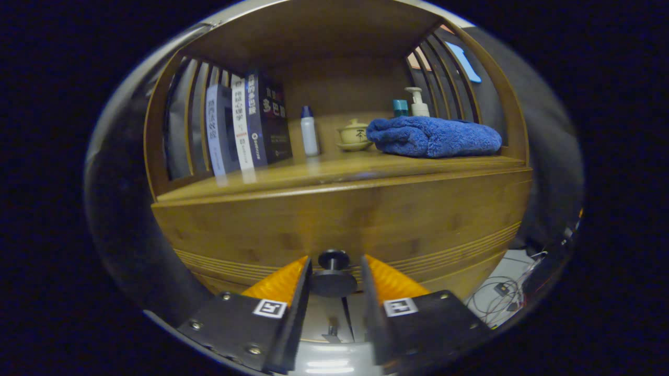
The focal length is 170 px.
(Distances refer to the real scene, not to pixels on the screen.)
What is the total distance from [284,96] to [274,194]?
1.457ft

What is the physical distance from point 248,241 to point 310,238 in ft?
0.203

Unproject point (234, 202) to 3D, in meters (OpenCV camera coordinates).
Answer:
(-0.090, 0.008, 0.129)

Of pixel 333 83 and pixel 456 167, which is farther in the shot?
pixel 333 83

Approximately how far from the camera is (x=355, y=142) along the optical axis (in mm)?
348

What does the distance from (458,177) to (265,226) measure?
17.6 cm

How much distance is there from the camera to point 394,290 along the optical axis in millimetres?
85

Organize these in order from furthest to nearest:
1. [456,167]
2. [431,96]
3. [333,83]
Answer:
[333,83] > [431,96] > [456,167]

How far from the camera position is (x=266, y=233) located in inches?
5.40

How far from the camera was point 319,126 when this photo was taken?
441mm

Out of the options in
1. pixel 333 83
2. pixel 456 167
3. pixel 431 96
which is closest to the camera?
pixel 456 167

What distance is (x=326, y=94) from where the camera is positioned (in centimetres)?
40.6

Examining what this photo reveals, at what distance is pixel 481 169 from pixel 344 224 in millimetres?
149

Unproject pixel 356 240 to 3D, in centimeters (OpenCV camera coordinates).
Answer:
(1.5, 4.4, 13.9)

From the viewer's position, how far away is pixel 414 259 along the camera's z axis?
14.9cm

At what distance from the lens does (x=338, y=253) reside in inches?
5.42

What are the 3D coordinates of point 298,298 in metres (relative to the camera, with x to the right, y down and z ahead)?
(-0.023, 0.067, 0.078)

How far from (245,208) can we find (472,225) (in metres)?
0.224

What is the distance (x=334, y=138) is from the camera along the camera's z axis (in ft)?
1.485

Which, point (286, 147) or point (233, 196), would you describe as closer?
point (233, 196)

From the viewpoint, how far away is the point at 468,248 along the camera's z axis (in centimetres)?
14.6

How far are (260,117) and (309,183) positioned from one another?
264 mm

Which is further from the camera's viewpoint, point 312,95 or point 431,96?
point 312,95
